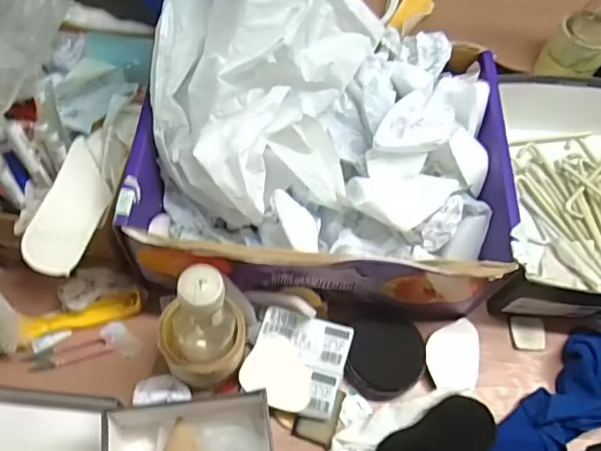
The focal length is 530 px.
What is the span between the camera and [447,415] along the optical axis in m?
0.564

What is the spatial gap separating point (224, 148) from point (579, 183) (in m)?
0.488

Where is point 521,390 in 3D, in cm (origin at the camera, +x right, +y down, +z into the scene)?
(24.9, 18.8, 61.3)

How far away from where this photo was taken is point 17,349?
0.579m

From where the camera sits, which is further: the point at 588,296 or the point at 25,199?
the point at 588,296

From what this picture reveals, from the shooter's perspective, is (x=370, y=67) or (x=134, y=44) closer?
(x=370, y=67)

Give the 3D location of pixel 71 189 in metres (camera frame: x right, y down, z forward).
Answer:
(-0.240, -0.038, 0.549)

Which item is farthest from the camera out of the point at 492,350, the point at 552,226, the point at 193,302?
the point at 552,226

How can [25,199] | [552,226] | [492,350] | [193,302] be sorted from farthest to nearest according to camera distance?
[552,226] → [492,350] → [25,199] → [193,302]

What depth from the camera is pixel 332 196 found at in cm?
60.4

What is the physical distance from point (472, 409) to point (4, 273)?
22.00 inches

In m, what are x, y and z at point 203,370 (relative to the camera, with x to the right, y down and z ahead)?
(-0.098, 0.146, 0.527)

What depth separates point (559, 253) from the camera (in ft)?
2.272

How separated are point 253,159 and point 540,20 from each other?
616mm

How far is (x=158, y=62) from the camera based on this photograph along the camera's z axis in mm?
546

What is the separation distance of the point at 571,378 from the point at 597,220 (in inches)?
8.93

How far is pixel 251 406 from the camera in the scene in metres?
0.548

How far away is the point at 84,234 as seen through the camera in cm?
53.8

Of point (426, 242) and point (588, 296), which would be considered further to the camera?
point (588, 296)

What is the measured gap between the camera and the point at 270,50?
0.518m

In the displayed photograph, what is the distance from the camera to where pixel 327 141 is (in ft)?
1.996

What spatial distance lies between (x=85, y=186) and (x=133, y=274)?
11.5 centimetres

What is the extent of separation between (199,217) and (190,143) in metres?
0.102
